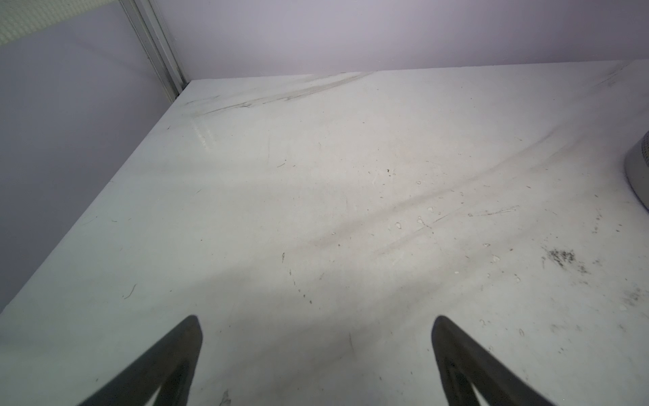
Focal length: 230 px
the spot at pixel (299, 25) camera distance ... 0.356 meters
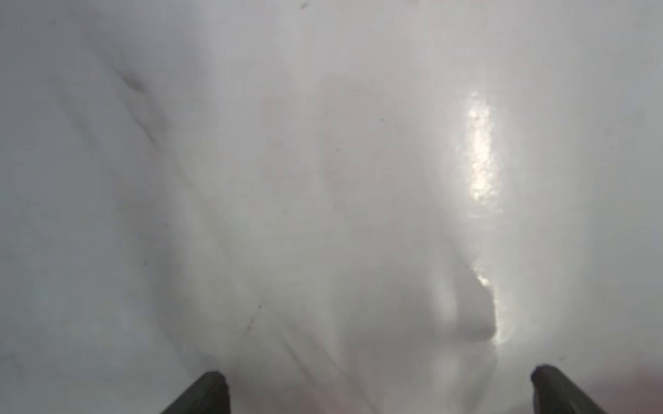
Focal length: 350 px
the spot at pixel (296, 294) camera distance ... 0.105 meters
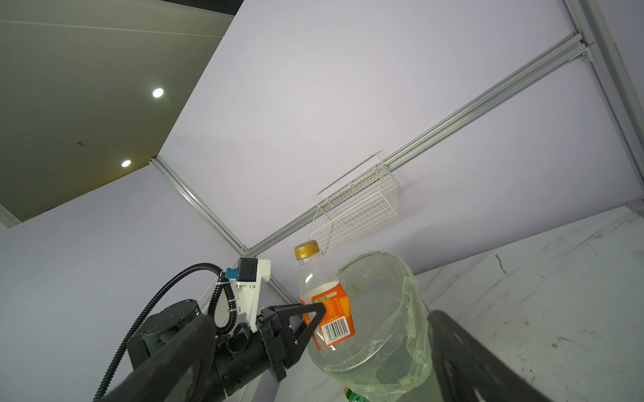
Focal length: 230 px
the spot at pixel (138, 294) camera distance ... 0.730 meters
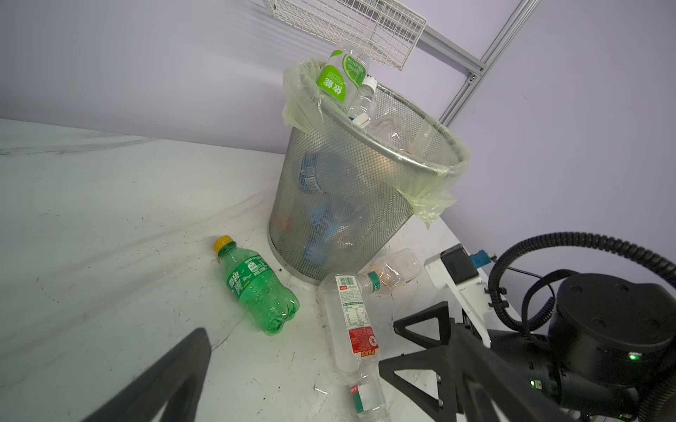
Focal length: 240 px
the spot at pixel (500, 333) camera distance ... 0.246 meters
